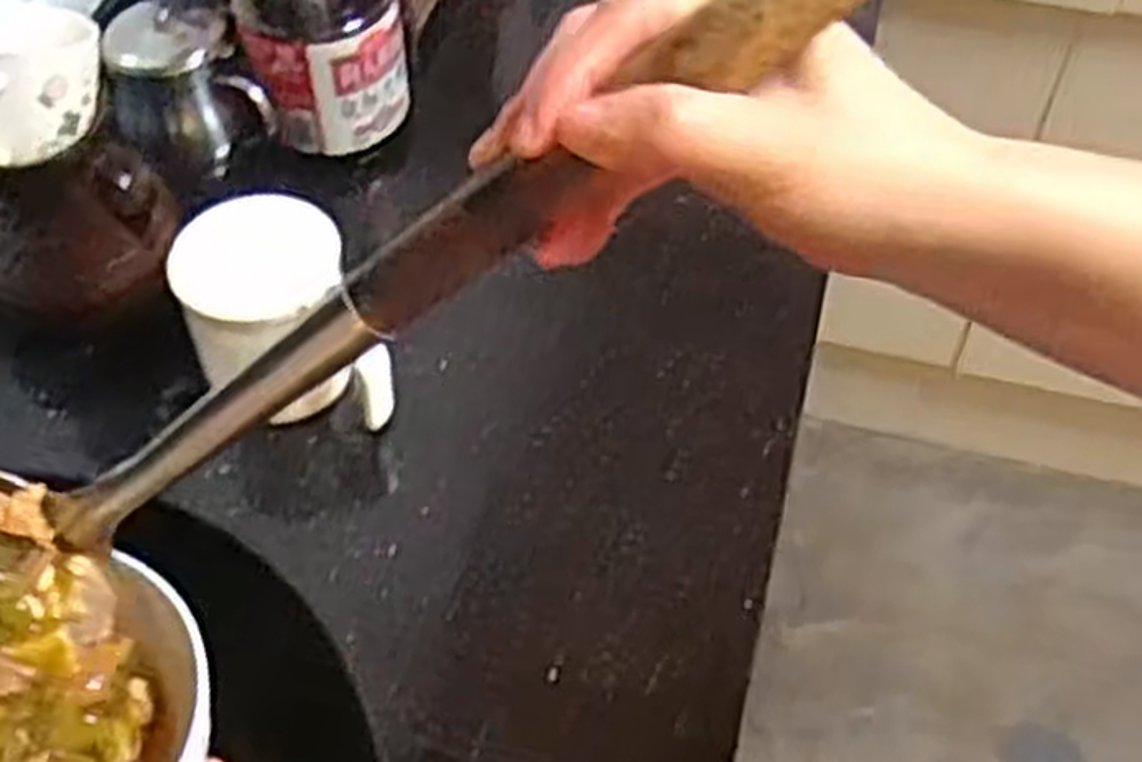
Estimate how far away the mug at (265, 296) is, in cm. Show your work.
Opposite edges: (272, 193), (370, 433)
Actual span ≈ 15.6 cm
Span in pixels = √((370 - 272)² + (433 - 193)²) = 259 px
Focal length ≈ 1320 px
Depth = focal length · actual span / span in pixels = 1320 · 15.6 / 259 = 79.5 cm
